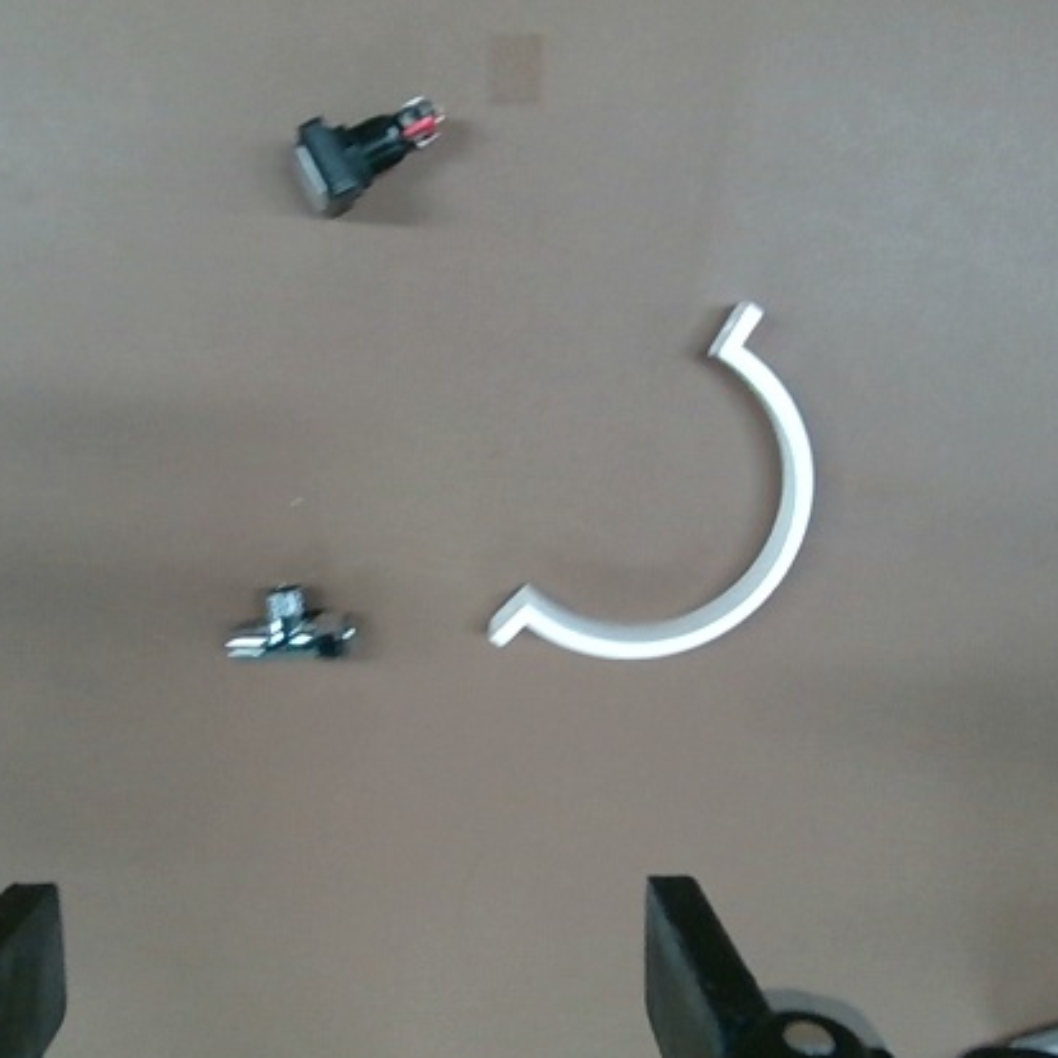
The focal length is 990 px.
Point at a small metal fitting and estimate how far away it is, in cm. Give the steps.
Pixel: (292, 629)
Endpoints: (291, 586), (291, 655)
Apparent size = 655 - 586 = 69 px
Physical size ~ 3.5 cm
Depth = focal length * physical size / apparent size = 990 * 3.5 / 69 = 50.2 cm
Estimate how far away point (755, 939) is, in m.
0.532
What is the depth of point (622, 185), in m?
0.448
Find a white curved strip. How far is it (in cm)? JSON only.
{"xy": [530, 612], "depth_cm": 48.4}
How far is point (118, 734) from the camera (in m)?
0.529
